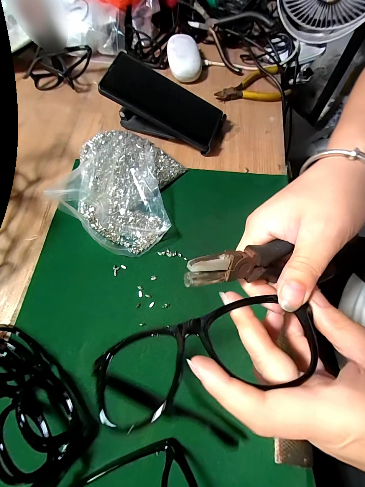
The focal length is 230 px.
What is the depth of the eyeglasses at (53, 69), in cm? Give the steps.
Opposite edges: (27, 69), (87, 69)
Real size parallel to the image plane ~ 10.0 cm
Size in pixels = 87 - 27 = 60 px
Depth = focal length * real size / size in pixels = 230 * 10.0 / 60 = 38.3 cm
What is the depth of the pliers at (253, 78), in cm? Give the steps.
Opposite edges: (218, 100), (279, 67)
Real size parallel to the image plane ~ 11.6 cm
Size in pixels = sqrt((279 - 218)**2 + (100 - 67)**2) = 69 px
Depth = focal length * real size / size in pixels = 230 * 11.6 / 69 = 38.7 cm
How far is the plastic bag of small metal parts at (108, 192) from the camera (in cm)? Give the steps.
Opposite edges: (80, 152), (171, 225)
Real size parallel to the image plane ~ 15.5 cm
Size in pixels = sqrt((171 - 80)**2 + (225 - 152)**2) = 117 px
Depth = focal length * real size / size in pixels = 230 * 15.5 / 117 = 30.5 cm
